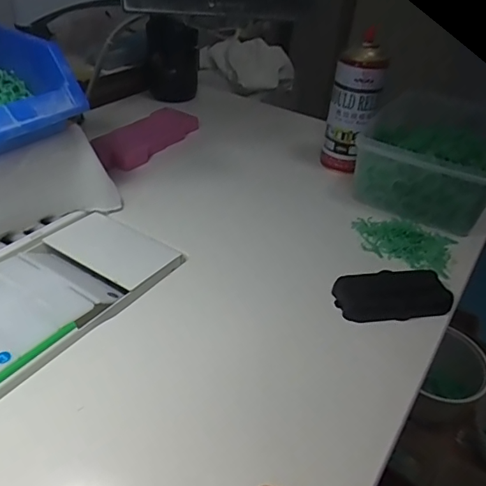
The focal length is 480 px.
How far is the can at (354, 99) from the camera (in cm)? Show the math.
Endpoints: (371, 26), (337, 170)
Actual size: about 19.9 cm
Size in pixels = sqrt((371 - 337)^2 + (170 - 26)^2) = 148 px
Distance = focal length * actual size / size in pixels = 480 * 19.9 / 148 = 64.5 cm
